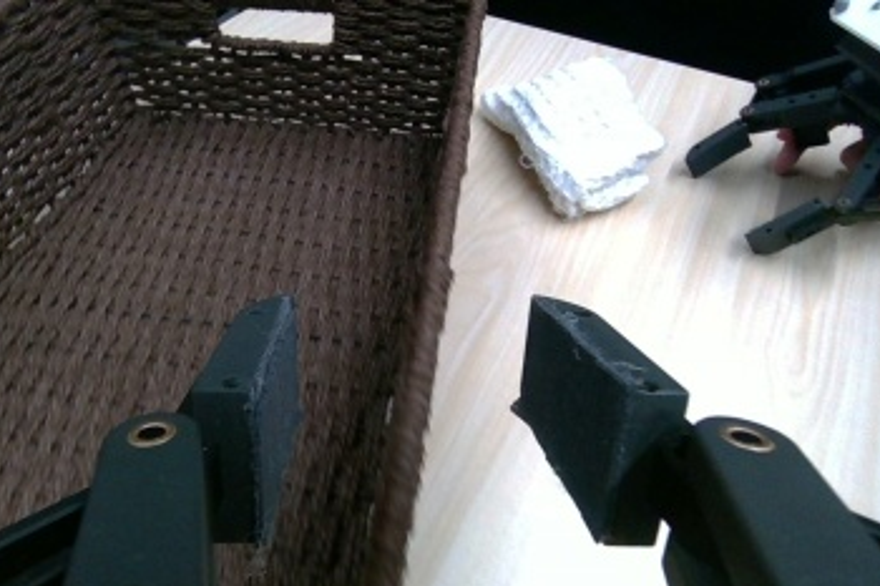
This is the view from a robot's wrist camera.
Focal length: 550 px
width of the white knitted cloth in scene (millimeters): 78
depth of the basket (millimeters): 385
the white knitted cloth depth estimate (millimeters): 350
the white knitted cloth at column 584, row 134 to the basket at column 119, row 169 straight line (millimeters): 318
